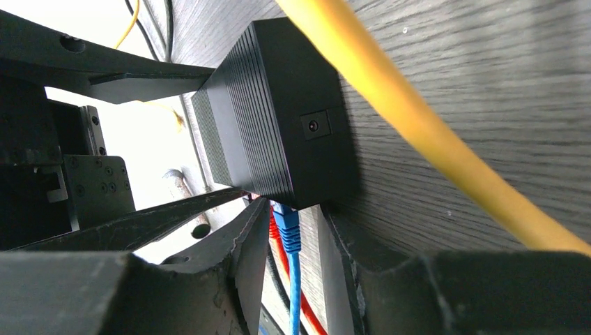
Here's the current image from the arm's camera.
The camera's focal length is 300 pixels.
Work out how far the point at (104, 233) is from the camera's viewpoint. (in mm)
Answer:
About 133 millimetres
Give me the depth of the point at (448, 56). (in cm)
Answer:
About 7.3 centimetres
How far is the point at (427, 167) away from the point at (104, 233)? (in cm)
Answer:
About 13.6 centimetres
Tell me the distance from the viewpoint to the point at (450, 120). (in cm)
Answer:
About 7.8 centimetres
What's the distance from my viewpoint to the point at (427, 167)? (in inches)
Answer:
About 3.5 inches
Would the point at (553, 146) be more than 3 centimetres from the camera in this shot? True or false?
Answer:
True
